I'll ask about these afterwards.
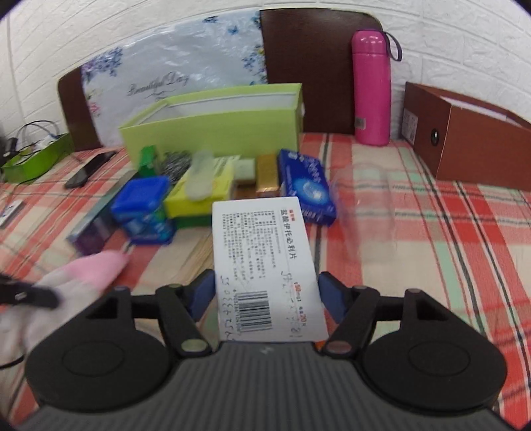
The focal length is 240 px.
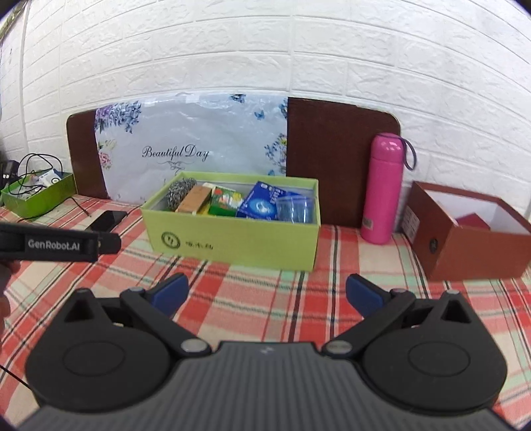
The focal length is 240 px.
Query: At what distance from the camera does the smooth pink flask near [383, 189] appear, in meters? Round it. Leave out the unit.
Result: 0.39
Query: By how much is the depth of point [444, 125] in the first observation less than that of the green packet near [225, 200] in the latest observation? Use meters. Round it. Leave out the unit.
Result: 0.16
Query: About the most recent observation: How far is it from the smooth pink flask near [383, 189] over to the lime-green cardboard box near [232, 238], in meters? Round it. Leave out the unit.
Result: 0.27
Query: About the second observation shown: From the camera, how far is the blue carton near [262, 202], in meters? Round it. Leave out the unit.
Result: 0.39
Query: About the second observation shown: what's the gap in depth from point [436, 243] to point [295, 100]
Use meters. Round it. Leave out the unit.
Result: 0.09
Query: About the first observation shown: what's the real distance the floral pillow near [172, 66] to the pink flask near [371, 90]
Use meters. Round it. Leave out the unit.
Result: 0.38
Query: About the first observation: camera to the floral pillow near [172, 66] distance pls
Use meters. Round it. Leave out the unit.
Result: 0.42
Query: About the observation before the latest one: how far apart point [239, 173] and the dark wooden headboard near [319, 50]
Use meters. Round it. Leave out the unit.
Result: 0.29
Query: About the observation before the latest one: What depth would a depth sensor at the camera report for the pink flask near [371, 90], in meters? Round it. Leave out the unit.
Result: 0.33
